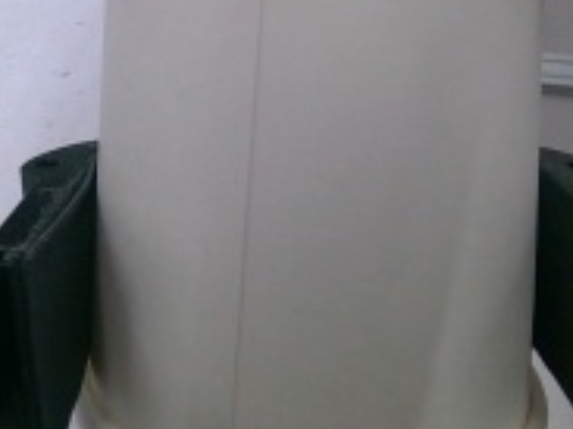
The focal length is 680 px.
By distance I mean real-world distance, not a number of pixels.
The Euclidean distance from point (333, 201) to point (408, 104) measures 1.3 centimeters.
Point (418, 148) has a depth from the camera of 7.6 centimeters.
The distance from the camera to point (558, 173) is 9.3 centimeters.
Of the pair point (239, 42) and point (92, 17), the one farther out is point (92, 17).
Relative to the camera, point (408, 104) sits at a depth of 7.5 centimeters.
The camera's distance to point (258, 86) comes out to 7.4 centimeters.
